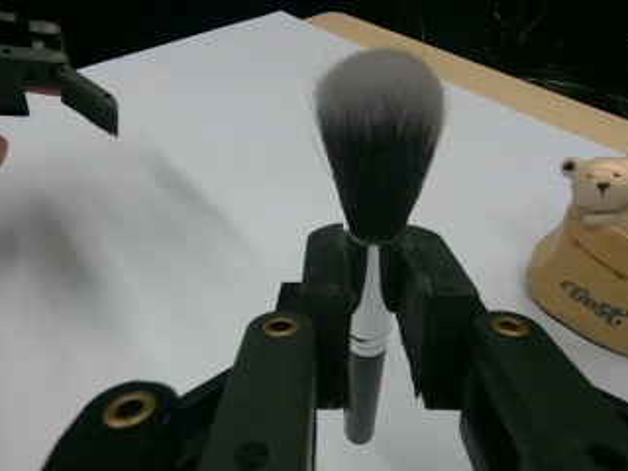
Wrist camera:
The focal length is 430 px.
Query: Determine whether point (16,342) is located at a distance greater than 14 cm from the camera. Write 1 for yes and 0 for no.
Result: 1
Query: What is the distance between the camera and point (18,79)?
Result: ~24.5 cm
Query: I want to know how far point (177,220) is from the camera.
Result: ~32.5 cm
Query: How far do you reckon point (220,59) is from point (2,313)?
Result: ~37.3 cm
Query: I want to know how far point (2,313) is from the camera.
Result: ~27.5 cm
